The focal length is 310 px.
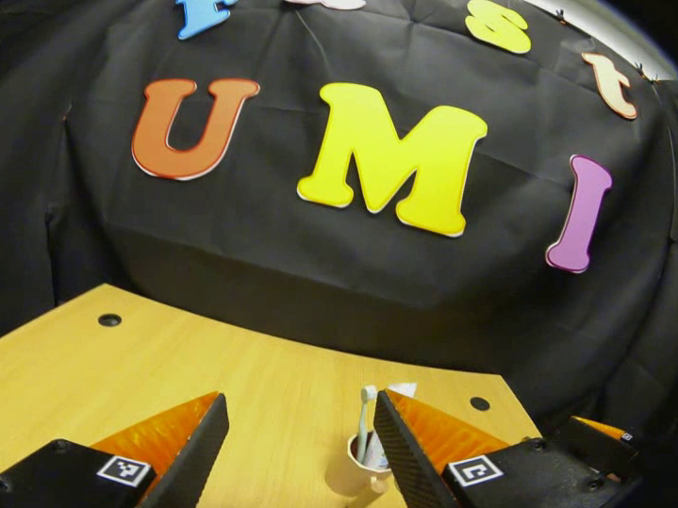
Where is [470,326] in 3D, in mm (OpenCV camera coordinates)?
(314, 187, 649)

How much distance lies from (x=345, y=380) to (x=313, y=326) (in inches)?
6.26

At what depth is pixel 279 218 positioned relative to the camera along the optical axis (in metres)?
0.603

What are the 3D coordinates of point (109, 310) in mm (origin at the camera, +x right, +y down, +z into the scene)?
(-508, 135, 520)

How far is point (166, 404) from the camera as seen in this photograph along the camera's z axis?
13.28 inches

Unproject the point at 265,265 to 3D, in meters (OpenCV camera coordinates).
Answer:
(-0.153, 0.026, 0.618)

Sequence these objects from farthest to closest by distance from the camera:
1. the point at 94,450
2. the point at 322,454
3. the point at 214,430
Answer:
1. the point at 322,454
2. the point at 214,430
3. the point at 94,450

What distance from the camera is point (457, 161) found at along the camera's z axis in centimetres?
58.1

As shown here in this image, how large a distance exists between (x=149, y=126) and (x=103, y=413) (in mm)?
683

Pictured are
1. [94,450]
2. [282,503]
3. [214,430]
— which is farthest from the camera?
[282,503]

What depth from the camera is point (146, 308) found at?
23.15 inches

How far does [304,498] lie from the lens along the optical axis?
249 mm

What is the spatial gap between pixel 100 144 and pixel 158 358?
24.09 inches

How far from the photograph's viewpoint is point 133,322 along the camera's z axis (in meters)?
0.514

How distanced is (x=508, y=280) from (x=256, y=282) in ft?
1.863

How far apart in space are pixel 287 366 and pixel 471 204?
0.537 m

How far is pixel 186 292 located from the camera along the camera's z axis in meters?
0.631

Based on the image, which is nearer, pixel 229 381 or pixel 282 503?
pixel 282 503

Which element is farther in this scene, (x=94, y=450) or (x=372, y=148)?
(x=372, y=148)

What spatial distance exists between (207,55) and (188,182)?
15.42 inches

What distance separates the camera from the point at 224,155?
581mm

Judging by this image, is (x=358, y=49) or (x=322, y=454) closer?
(x=322, y=454)

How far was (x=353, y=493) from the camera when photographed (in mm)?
259
